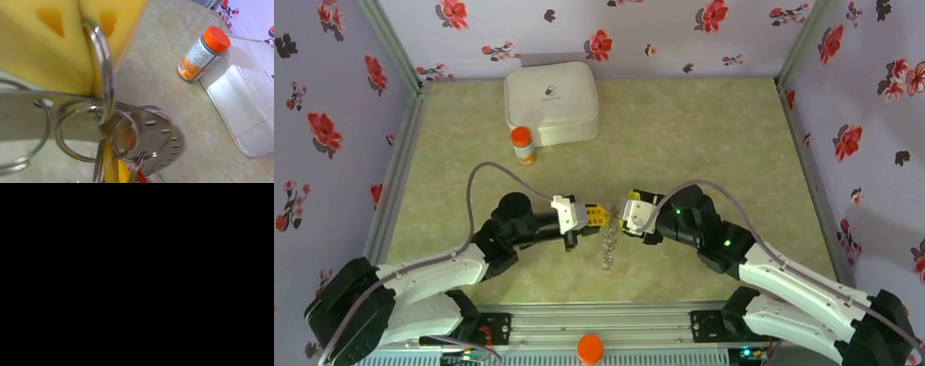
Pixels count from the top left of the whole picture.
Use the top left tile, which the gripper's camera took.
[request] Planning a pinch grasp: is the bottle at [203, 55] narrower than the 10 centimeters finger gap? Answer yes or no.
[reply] Yes.
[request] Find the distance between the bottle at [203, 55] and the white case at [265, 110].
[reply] 15.0 centimeters.
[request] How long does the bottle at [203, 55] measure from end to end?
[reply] 11.7 centimeters.
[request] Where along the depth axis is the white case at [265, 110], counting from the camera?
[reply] 37.3 centimeters.
